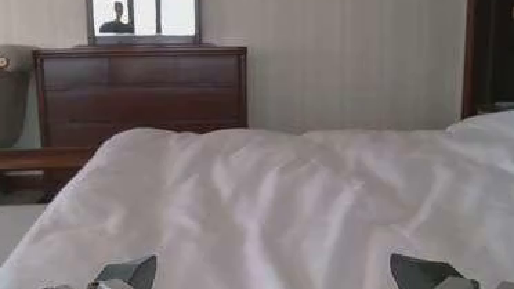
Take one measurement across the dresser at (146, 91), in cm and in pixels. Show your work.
Physical size: about 113.0 cm
Edges: (39, 100), (244, 84)
Size in the image = sqrt((244 - 39)^2 + (100 - 84)^2) = 206 px
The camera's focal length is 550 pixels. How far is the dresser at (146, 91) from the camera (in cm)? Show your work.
Depth = focal length * physical size / size in the image = 550 * 113.0 / 206 = 301.7 cm
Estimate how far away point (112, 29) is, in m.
3.391
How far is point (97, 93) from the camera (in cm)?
299.8
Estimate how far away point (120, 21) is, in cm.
339.3
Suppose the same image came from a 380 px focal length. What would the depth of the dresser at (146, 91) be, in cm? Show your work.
Depth = focal length * physical size / size in the image = 380 * 113.0 / 206 = 208.4 cm
